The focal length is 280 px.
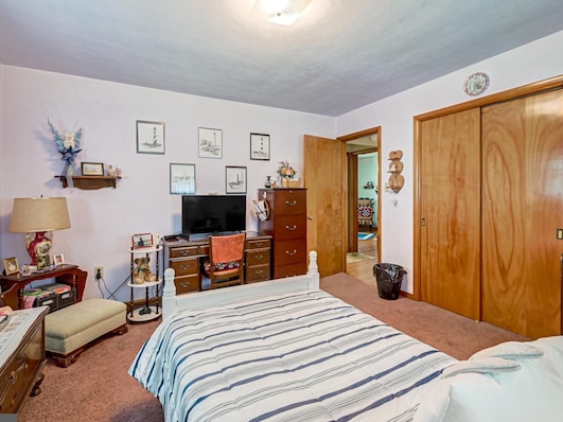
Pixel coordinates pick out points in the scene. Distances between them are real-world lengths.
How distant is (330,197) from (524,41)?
2806 millimetres

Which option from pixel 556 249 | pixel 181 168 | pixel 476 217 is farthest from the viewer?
pixel 181 168

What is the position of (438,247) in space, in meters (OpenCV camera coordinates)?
(1.81, 0.42, 3.26)

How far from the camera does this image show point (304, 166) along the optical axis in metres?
4.30

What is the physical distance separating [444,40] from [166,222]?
3368 millimetres

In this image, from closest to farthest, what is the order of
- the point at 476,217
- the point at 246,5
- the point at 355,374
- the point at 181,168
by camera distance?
the point at 355,374 < the point at 246,5 < the point at 476,217 < the point at 181,168

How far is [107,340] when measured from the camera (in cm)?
257

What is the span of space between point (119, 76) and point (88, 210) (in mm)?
1477

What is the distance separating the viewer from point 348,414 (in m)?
0.90

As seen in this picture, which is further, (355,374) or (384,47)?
(384,47)

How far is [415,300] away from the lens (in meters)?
3.44

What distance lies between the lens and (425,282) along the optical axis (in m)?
3.40

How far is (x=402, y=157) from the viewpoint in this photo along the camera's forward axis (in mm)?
3575

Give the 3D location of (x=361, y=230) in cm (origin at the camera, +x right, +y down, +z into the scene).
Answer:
(269, 66, 959)

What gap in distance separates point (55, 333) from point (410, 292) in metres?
3.60

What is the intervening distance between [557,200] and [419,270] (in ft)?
4.90

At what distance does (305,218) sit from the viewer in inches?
156

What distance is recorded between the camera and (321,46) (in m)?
2.39

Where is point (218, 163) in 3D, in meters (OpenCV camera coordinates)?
(-0.84, -0.63, 3.81)

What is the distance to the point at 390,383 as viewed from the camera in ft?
3.42

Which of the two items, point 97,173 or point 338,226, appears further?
point 338,226

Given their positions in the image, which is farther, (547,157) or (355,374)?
(547,157)

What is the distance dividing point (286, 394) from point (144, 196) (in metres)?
3.03
